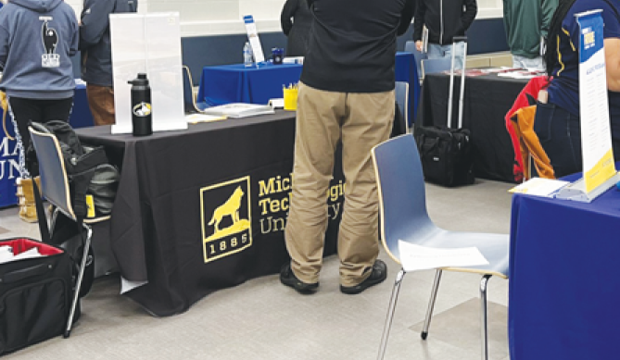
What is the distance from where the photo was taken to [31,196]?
4665 mm

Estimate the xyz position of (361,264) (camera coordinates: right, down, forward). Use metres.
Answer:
(0.21, 0.34, 3.37)

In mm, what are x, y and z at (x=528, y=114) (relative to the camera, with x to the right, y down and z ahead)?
(692, -208, 2588)

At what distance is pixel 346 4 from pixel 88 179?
1.15 meters

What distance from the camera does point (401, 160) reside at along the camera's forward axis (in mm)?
2612

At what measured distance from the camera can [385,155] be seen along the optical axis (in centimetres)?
252

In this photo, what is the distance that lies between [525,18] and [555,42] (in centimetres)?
400

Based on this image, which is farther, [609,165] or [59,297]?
[59,297]

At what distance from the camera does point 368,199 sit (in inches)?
130

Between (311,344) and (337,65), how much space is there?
104cm

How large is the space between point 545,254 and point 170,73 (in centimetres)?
188

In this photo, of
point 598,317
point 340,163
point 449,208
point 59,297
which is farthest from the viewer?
point 449,208

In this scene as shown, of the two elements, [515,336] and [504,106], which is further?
[504,106]

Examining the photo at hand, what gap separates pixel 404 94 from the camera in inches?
165

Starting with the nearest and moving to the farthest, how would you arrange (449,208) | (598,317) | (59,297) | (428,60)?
(598,317) < (59,297) < (449,208) < (428,60)

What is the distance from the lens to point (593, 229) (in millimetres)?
1789

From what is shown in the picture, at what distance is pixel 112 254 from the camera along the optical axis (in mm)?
3351

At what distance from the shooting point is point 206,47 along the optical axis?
7.03 meters

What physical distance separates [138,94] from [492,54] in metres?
6.69

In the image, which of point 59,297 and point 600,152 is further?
point 59,297

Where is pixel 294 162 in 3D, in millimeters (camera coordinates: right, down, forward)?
(-64, -75, 3503)

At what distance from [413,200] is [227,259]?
3.37 ft

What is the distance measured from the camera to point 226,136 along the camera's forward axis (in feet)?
11.0
